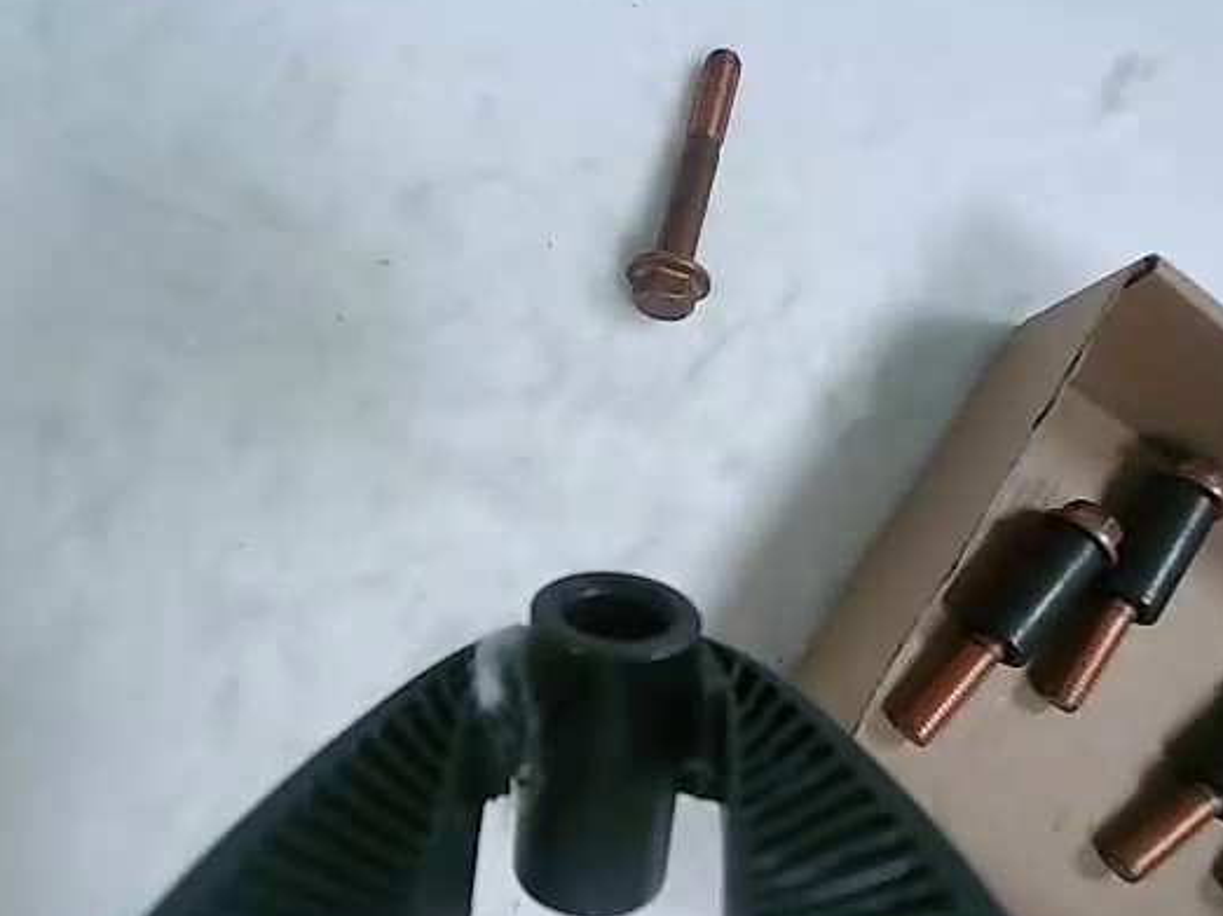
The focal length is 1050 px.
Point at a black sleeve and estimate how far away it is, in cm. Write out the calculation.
Location: (607, 741)
Opposite edges: (535, 744), (699, 744)
Span in the image = 699 − 535 = 164 px
Actual span ≈ 1.9 cm
Depth = focal length × actual span ÷ span in the image = 1050 × 1.9 ÷ 164 = 12.2 cm
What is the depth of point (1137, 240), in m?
0.309
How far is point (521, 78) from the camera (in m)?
0.268
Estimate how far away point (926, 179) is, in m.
0.294
